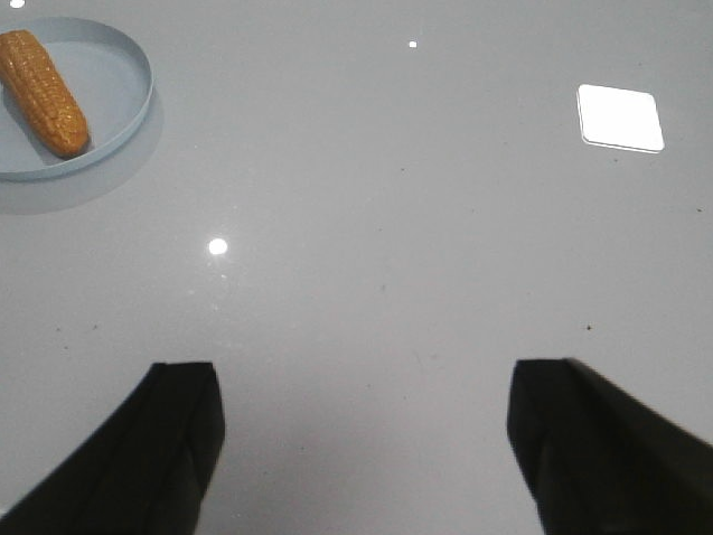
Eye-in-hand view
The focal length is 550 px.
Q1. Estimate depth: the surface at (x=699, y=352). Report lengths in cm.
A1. 40.1 cm from the camera.

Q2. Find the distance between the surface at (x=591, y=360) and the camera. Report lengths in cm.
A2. Its depth is about 39.1 cm.

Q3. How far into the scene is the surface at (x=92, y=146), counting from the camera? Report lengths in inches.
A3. Depth: 17.8 in.

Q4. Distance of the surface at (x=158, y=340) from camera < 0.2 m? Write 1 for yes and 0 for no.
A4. 0

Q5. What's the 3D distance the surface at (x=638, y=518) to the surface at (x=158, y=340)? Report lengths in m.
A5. The distance is about 0.343 m.

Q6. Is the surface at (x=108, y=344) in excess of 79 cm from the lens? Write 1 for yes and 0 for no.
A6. 0

